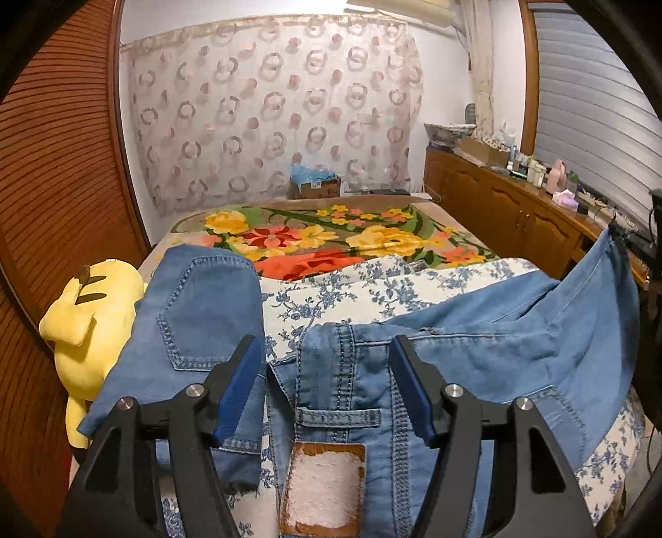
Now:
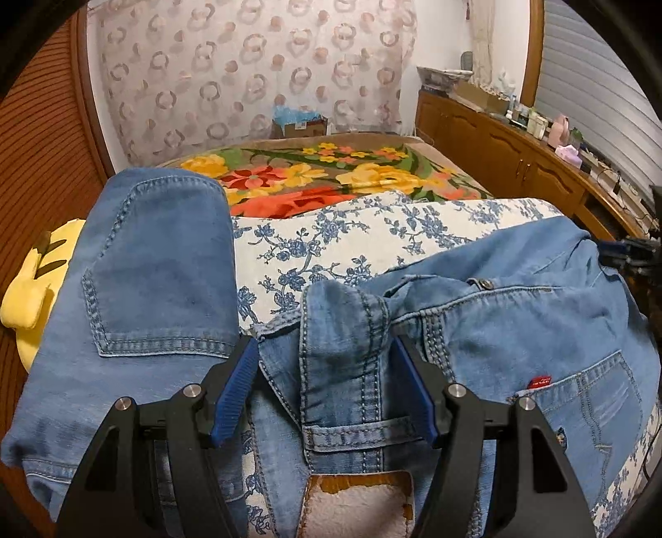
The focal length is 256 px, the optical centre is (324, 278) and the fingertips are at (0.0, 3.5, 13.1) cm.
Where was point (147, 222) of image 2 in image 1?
[202, 286]
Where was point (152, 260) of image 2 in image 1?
[209, 313]
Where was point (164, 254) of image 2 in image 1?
[216, 310]
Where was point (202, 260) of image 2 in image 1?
[242, 316]
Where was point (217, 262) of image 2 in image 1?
[252, 318]
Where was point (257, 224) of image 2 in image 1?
[277, 291]
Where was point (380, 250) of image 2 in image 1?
[362, 313]
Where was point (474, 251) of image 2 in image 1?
[428, 313]
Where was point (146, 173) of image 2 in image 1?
[198, 248]
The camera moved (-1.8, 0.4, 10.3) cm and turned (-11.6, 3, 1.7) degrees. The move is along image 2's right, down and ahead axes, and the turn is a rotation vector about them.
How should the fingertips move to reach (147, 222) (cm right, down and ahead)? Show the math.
Same point in image 1: (202, 286)
Lens distortion: too large to triangulate
Depth: about 15.7 cm
Right of the camera: about -13.4 cm
Down from the camera: about -4.3 cm
From the fingertips = (right, down, depth) - fingertips = (-13.4, -4.3, 15.7) - (0.0, 3.5, 13.1) = (-13.4, -7.8, 2.6) cm
If I closed now, would that point be between the fingertips? no
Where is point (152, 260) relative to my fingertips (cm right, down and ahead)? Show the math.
Same point in image 1: (209, 313)
Lens distortion: too large to triangulate
Depth: about 14.3 cm
Right of the camera: about -11.6 cm
Down from the camera: about -1.2 cm
From the fingertips = (right, down, depth) - fingertips = (-11.6, -1.2, 14.3) - (0.0, 3.5, 13.1) = (-11.6, -4.7, 1.2) cm
If I closed now, would that point be between the fingertips? no
